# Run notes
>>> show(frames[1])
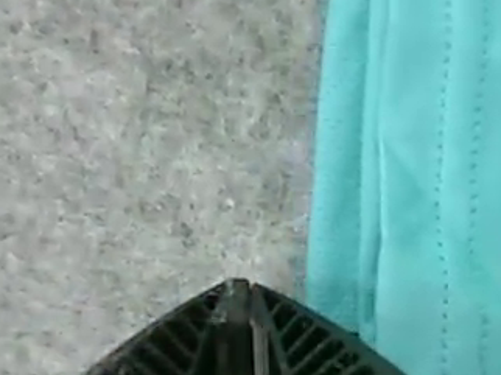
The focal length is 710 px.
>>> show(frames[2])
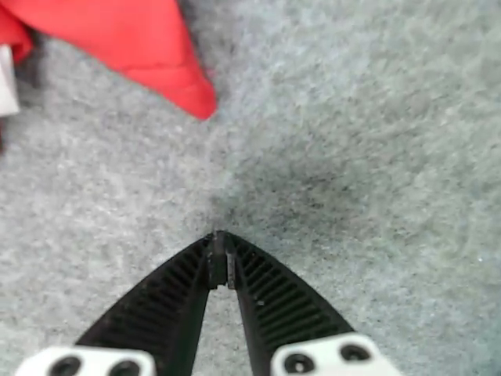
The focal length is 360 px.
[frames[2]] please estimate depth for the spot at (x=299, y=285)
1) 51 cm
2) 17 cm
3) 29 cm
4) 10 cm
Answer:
4
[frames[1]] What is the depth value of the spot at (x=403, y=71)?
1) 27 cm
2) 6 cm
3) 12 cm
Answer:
3
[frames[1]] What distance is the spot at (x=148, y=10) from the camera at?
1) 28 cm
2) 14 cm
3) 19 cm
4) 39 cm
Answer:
2
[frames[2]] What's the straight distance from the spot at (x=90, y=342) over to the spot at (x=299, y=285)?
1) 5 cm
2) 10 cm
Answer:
1
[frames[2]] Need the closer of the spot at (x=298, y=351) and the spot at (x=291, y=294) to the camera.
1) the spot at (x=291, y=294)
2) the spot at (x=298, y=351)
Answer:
2
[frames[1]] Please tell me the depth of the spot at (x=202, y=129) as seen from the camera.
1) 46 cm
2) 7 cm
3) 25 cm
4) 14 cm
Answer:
4
